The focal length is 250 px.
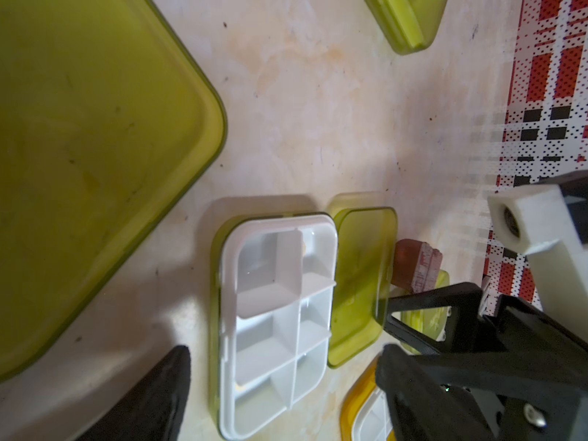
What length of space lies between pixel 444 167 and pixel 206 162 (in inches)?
10.21

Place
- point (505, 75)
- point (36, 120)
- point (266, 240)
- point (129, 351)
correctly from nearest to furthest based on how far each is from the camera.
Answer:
1. point (36, 120)
2. point (129, 351)
3. point (266, 240)
4. point (505, 75)

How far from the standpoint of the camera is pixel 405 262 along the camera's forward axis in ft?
0.666

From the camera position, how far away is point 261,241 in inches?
4.54

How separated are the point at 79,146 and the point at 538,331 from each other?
0.733 feet

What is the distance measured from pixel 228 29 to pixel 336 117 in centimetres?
7.0

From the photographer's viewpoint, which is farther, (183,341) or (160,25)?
(183,341)

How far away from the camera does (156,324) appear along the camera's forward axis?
92 mm

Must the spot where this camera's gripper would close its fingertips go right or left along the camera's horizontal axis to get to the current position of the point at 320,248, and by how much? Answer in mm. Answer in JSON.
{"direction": "right", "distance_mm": 18}

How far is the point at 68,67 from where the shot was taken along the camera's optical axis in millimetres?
63

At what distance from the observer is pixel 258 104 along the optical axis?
0.347 feet

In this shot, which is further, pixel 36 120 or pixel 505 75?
pixel 505 75

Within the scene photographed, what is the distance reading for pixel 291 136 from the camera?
12.1 cm

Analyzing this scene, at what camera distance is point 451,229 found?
12.55 inches

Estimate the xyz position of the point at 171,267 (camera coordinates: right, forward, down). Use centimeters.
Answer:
(-4.7, 9.2, 1.7)

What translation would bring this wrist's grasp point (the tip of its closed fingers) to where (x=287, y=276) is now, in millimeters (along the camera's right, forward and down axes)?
(1, 25, -24)

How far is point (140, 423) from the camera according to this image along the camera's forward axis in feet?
0.208

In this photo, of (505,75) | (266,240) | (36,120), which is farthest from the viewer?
(505,75)

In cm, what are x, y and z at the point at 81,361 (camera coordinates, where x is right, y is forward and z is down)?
(-6.9, 7.7, 4.3)

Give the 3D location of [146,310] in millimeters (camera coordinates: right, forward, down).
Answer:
(-54, 89, 31)

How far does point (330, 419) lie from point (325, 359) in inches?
3.29

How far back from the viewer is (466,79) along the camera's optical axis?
0.888 ft

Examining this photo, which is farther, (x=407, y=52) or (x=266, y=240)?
(x=407, y=52)

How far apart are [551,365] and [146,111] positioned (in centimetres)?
19.1

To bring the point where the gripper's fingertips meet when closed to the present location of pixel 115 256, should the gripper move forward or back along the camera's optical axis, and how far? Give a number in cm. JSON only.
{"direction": "back", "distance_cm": 1.8}

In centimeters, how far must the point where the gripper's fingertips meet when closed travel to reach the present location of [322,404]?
11.5

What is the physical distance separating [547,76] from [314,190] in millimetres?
541
